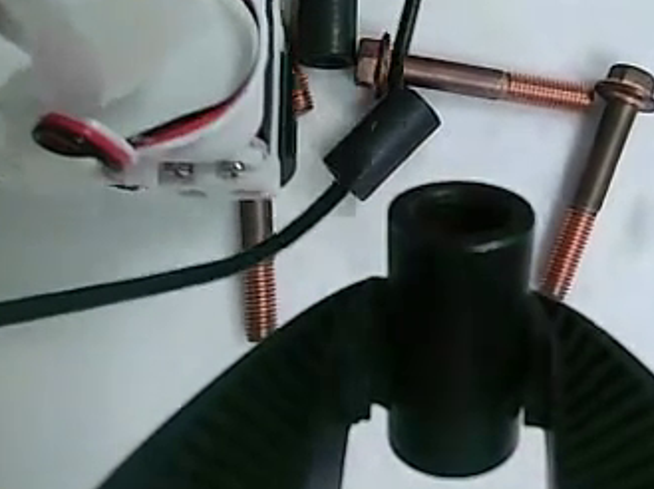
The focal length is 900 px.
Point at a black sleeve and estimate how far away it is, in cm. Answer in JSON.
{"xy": [462, 241], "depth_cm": 11.5}
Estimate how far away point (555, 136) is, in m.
0.275
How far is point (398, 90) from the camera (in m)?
0.262
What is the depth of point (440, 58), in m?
0.277
